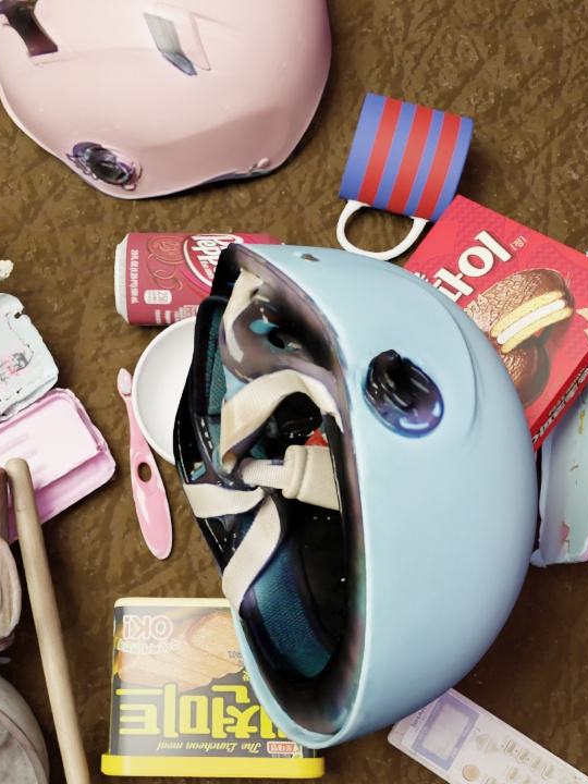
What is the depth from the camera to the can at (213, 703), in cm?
61.7
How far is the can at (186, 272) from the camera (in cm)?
69.0
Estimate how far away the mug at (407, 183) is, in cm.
71.1
